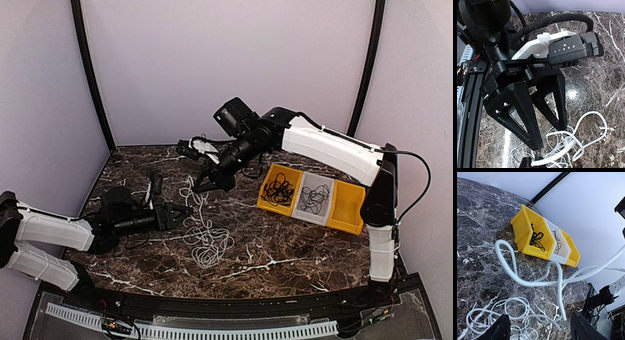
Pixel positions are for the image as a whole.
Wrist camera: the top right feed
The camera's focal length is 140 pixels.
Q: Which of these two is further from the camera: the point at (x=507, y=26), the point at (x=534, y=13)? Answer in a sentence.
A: The point at (x=534, y=13) is the farther one.
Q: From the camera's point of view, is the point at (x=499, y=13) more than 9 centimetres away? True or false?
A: True.
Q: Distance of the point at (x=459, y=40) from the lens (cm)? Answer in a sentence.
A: Its depth is about 50.2 centimetres.
